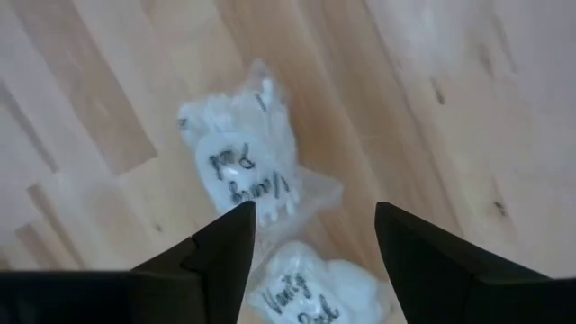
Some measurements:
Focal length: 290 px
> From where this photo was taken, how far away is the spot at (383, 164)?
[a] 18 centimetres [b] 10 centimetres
a
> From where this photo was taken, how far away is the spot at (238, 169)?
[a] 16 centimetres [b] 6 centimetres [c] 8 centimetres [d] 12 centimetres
a
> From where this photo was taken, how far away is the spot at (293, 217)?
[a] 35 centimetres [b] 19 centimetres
b
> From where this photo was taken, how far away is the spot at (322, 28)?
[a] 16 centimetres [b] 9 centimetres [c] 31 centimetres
a
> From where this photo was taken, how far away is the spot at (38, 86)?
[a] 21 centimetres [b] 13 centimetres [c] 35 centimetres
a
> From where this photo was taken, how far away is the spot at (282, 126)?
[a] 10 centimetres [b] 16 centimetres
b
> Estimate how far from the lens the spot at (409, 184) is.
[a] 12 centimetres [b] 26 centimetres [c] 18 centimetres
c
